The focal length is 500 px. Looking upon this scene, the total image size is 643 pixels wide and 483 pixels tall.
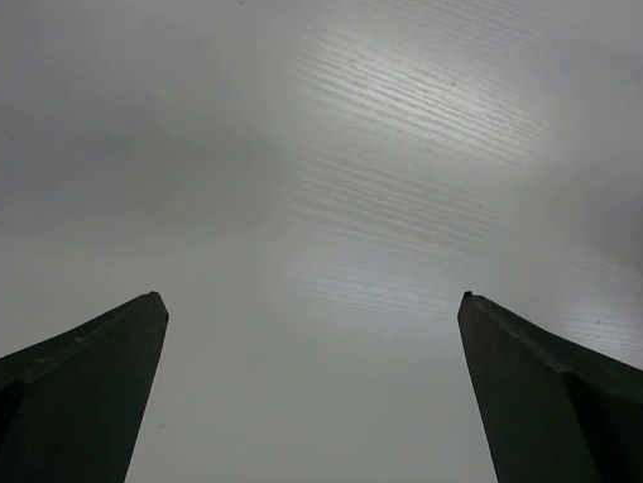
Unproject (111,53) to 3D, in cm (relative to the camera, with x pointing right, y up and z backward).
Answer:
(-9.8, 8.7, -23.1)

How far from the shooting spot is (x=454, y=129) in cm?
27.8

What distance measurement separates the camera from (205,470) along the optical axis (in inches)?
13.44

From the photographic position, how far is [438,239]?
0.30 meters

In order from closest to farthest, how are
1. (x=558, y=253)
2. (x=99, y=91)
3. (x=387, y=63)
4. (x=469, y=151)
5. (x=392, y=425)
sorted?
(x=99, y=91), (x=387, y=63), (x=469, y=151), (x=558, y=253), (x=392, y=425)

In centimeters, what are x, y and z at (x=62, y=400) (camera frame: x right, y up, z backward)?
(-4.9, -3.0, -9.3)

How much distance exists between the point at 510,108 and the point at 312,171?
0.391ft

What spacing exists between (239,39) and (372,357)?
0.21 m

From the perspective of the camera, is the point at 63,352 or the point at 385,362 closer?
the point at 63,352

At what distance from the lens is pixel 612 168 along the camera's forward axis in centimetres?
30.8

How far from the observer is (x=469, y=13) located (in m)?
0.25

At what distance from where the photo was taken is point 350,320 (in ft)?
1.03

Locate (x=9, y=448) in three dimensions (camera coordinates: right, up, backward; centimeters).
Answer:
(-4.9, -3.3, -7.8)

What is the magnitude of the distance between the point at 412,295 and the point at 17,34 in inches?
9.87

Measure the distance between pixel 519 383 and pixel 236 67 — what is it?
202mm

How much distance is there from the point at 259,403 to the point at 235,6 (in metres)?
0.24

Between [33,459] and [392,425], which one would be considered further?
[392,425]

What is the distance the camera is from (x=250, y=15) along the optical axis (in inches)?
9.29

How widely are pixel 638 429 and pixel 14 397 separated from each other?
9.1 centimetres

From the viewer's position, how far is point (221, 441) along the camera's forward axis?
0.33 meters

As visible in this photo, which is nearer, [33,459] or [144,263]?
[33,459]

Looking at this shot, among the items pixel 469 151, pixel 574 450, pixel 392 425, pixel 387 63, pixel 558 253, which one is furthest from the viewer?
pixel 392 425

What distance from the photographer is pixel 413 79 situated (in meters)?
0.26
